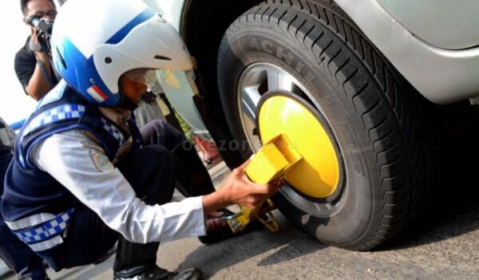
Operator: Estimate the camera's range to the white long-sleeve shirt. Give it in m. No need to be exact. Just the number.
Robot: 1.4
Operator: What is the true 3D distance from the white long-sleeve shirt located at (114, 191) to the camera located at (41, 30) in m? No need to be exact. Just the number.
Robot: 1.0
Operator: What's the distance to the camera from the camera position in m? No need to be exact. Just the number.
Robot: 2.1
